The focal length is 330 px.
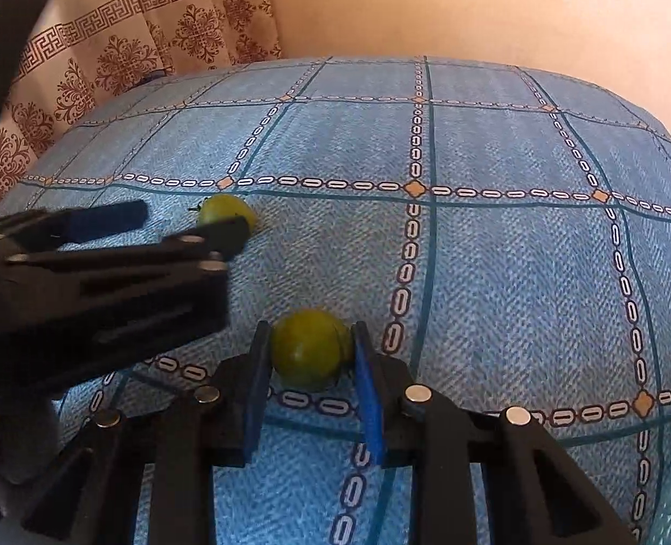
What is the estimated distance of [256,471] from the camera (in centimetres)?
10.8

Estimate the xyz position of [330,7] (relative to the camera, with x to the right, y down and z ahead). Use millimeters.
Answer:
(2, -775, 747)

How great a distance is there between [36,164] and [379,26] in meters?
0.920

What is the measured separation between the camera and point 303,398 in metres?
0.125

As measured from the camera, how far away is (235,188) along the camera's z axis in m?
0.208

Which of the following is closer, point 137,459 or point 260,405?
point 137,459

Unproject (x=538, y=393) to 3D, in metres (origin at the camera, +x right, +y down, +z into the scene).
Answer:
(0.082, 0.050, 0.109)

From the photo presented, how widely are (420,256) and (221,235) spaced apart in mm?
93

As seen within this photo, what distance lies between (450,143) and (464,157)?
0.018 metres

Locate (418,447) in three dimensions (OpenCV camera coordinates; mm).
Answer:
(20, 41, 68)

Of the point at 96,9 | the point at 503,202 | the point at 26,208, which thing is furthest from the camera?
the point at 96,9

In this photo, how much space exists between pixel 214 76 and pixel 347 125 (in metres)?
0.268

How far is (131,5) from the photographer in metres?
0.352

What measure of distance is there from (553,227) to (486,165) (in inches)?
2.49

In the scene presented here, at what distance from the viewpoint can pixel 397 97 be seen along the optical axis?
0.869 ft

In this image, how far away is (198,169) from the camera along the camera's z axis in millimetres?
229

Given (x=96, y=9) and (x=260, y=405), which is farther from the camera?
(x=96, y=9)

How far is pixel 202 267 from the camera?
0.284ft

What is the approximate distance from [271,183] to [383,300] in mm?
110

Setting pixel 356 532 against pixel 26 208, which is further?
pixel 26 208

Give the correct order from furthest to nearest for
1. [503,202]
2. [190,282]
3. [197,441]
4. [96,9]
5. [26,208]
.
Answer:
[96,9] > [26,208] > [503,202] > [190,282] > [197,441]

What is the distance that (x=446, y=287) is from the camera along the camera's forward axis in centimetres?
14.5

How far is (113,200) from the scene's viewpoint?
21.4 cm
